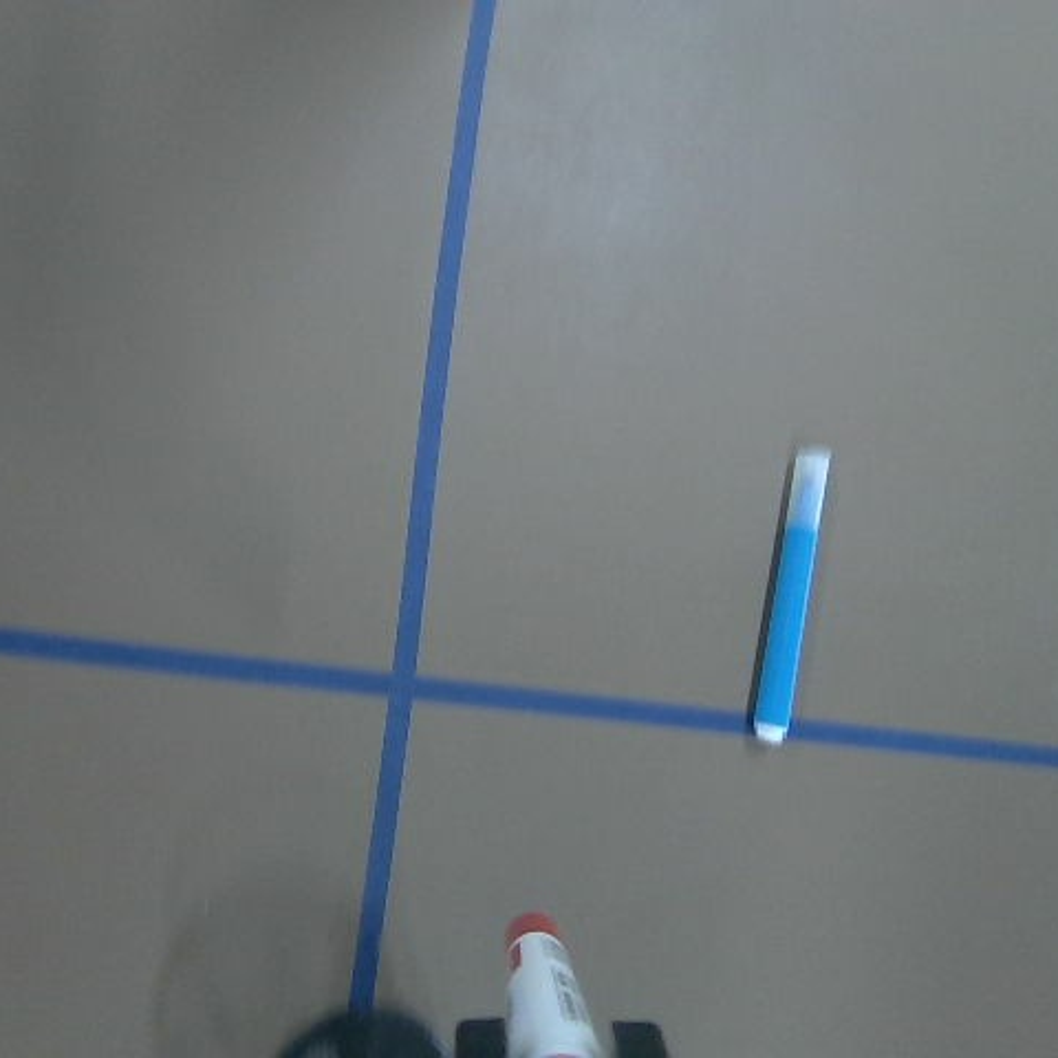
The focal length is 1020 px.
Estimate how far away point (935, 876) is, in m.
0.480
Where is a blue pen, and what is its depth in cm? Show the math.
Location: (812, 461)
Edge pixels: (768, 741), (814, 449)
Size in the image = √((814 - 768)² + (741 - 449)²) = 296 px
Real size ≈ 15.0 cm
Depth = focal length × real size / size in the image = 1020 × 15.0 / 296 = 51.7 cm
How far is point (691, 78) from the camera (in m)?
0.549
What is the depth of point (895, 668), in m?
0.502
